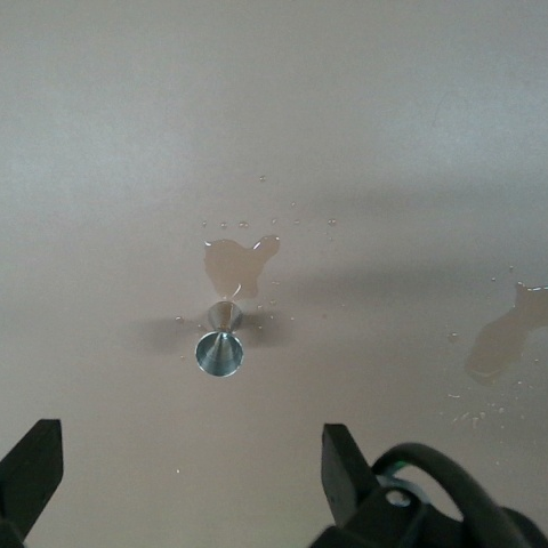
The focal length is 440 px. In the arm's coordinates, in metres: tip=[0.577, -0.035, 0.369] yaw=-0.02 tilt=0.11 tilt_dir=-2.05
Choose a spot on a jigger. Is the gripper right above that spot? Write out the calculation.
Jigger: pixel (218, 351)
Spot straight below the gripper: (227, 270)
Error right in the image ~ -0.006 m
Error up in the image ~ -0.063 m
Image right, in the arm's axes = (cos(yaw), sin(yaw)) = (cos(-0.02), sin(-0.02)) = (1.000, -0.020)
Image up, in the arm's axes = (-sin(yaw), cos(yaw)) = (0.020, 1.000)
Move = error right * image right + error up * image up = -0.006 * (1.000, -0.020) + (-0.063) * (0.020, 1.000) = (-0.007, -0.063) m
Target = tip + move = (0.577, -0.035) + (-0.007, -0.063) = (0.570, -0.098) m
Length of the move = sqrt((-0.007)**2 + (-0.063)**2) = 0.063 m
Lined up (within 0.02 m)? 0.063 >= 0.02, so no
